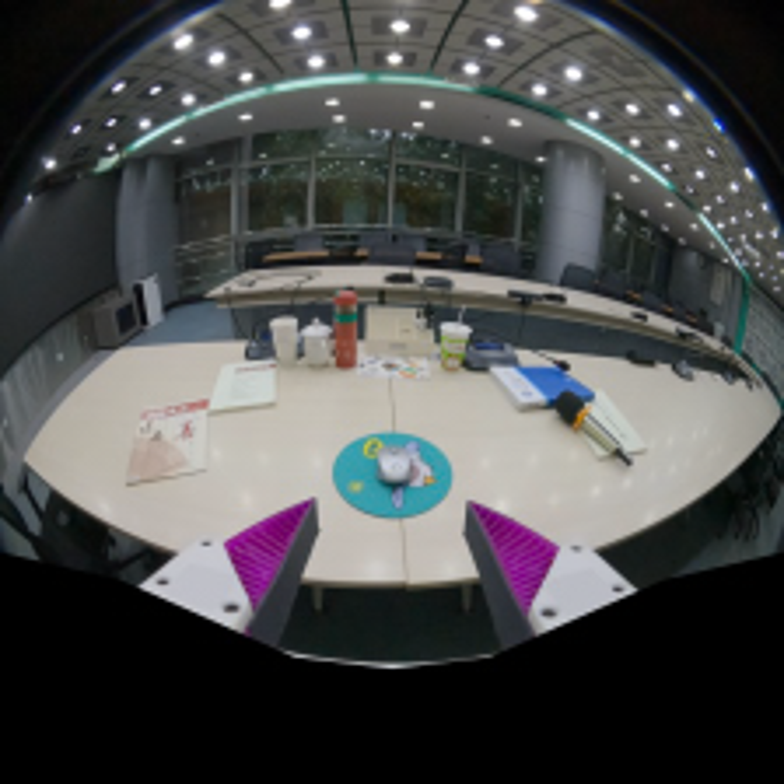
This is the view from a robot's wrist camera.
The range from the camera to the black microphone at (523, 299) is 191.4 cm.
